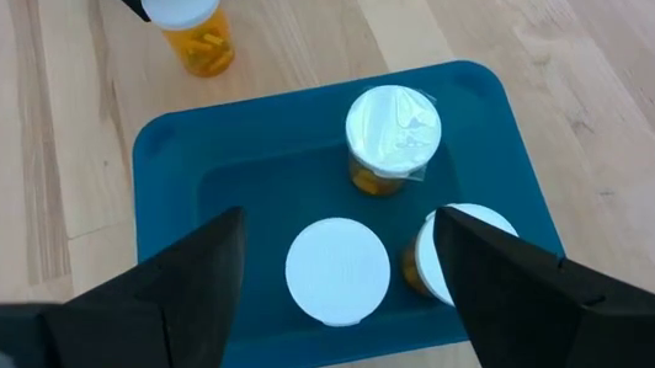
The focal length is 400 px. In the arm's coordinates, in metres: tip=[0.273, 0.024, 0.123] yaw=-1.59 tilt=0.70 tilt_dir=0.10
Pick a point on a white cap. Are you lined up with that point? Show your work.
White cap: at (339, 260)
Where the gripper would land if lowered vertically: (340, 246)
Error right in the picture ~ -0.001 m
Error up in the picture ~ -0.006 m
Picture right, in the arm's axes = (cos(yaw), sin(yaw)) = (cos(-1.59), sin(-1.59)) = (-0.019, -1.000)
Picture up, in the arm's axes = (-sin(yaw), cos(yaw)) = (1.000, -0.019)
Move = error right * picture right + error up * picture up = -0.001 * (-0.019, -1.000) + (-0.006) * (1.000, -0.019) = (-0.006, 0.001) m
Target = tip + move = (0.273, 0.024) + (-0.006, 0.001) = (0.267, 0.025) m
Distance to move = sqrt((-0.006)**2 + 0.001**2) = 0.006 m
Lined up (within 0.02 m)? 0.006 < 0.02, so yes
